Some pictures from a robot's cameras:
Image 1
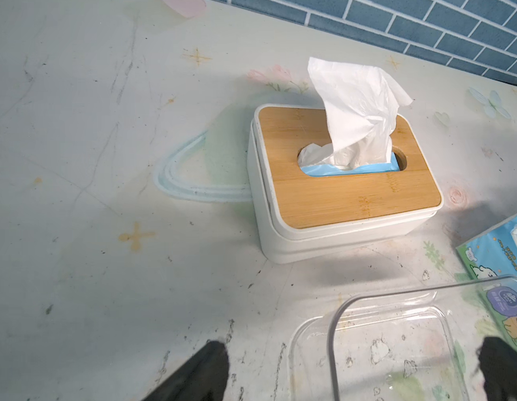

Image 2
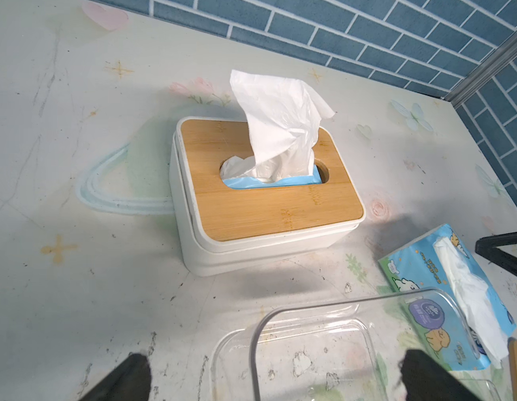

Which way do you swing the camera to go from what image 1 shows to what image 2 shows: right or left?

right

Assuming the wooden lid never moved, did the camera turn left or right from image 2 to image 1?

left

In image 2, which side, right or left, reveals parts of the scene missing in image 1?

right

